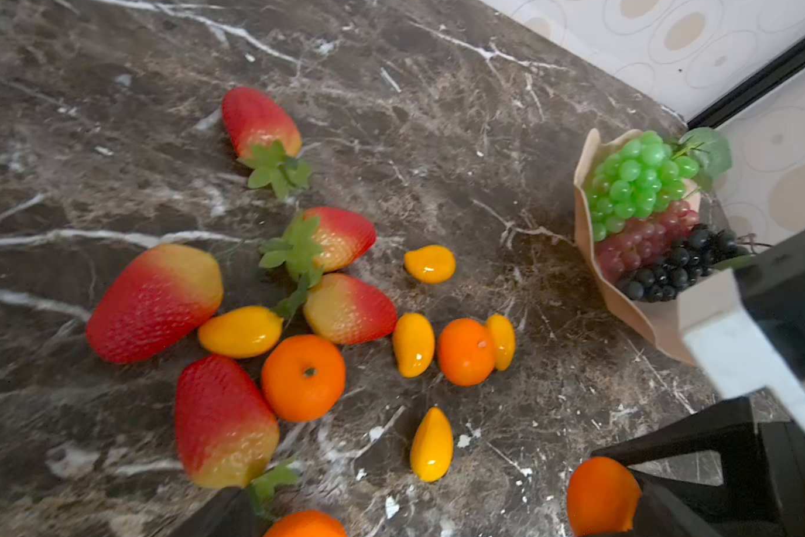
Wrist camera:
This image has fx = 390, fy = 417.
Q1. which one's closer to the fingertips, the tangerine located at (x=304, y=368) or the largest strawberry located at (x=163, y=297)? Return JSON.
A1. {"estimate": "tangerine"}

Q2. If the gripper's fingertips can go 6cm, is the yellow mango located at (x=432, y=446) close enough to reach in a straight line? Return JSON.
A2. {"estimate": false}

